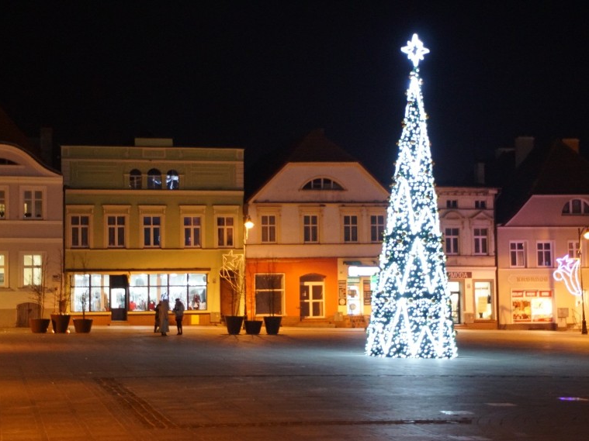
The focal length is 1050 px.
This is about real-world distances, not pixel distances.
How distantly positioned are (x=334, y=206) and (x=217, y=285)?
8.51m

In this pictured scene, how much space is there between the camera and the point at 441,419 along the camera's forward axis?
15.2 metres

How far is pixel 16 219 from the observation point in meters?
58.4

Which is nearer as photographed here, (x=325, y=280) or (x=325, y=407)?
(x=325, y=407)

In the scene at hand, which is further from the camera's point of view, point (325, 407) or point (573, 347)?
point (573, 347)

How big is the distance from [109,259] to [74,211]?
341 centimetres

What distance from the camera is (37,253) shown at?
58.8 meters

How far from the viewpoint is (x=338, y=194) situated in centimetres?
6320

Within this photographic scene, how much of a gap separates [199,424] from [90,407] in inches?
107

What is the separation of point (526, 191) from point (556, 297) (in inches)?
264

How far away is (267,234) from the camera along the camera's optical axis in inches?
2468

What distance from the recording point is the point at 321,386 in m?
20.1

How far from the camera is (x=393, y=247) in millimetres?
30306

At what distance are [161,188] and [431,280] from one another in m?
33.8

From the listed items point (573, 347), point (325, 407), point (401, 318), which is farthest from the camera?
point (573, 347)

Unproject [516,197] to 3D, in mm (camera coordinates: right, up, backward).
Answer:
(13995, 1468, -66297)

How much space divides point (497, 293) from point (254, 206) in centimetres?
1579

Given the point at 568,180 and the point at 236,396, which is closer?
the point at 236,396

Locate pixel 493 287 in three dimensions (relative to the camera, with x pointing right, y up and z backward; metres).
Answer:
(12.18, -4.09, -64.48)

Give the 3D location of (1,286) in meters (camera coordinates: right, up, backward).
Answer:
(-16.13, -3.64, -57.85)

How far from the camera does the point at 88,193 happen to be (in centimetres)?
6034

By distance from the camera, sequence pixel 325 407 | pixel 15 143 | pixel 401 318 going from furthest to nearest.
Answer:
1. pixel 15 143
2. pixel 401 318
3. pixel 325 407

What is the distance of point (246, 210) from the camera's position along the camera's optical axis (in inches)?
2475
